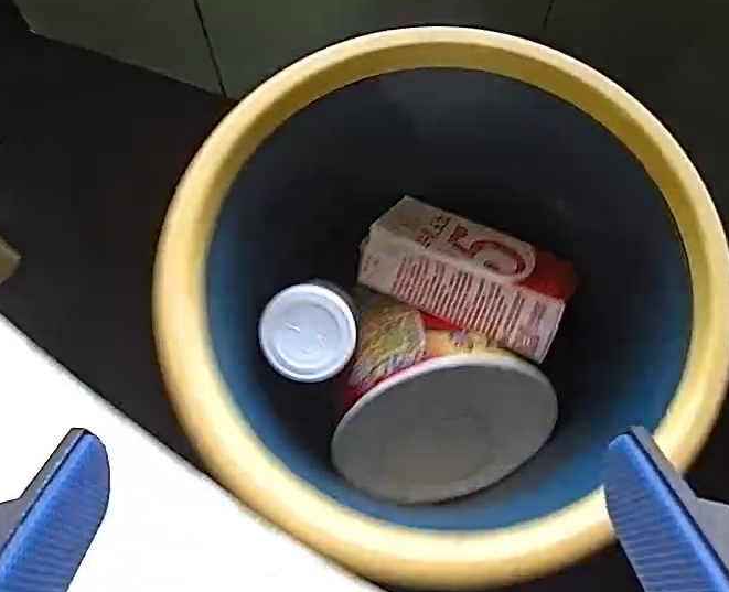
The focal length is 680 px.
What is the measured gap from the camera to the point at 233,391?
24.8cm

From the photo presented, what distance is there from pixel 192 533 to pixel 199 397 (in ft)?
0.20

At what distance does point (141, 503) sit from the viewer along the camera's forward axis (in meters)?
0.19

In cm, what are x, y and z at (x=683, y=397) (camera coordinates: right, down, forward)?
(12.2, 4.0, 24.0)

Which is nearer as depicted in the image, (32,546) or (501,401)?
(32,546)

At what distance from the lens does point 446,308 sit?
351 millimetres

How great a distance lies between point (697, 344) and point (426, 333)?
0.14 m

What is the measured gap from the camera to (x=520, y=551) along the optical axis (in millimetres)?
216

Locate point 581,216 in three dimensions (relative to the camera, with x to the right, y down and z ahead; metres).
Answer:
(0.110, -0.039, 0.331)

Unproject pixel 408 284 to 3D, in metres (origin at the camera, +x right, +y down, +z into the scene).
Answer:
(0.023, -0.006, 0.355)

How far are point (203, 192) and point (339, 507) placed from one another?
13.1 centimetres

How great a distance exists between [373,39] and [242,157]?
0.08 metres

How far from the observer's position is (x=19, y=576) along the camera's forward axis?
3.10 inches

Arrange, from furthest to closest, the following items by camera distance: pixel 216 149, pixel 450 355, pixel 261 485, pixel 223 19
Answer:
1. pixel 223 19
2. pixel 450 355
3. pixel 216 149
4. pixel 261 485

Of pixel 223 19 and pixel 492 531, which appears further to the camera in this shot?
pixel 223 19

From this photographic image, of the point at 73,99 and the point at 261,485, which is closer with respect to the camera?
the point at 261,485

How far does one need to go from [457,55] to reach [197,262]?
145 millimetres

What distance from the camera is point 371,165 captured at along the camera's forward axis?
34.0cm

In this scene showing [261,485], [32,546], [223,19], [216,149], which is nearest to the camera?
[32,546]

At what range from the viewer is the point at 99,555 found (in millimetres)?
176

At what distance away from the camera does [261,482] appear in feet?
0.73

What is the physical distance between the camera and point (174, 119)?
97.1cm

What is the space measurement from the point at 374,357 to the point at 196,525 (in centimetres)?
17.7
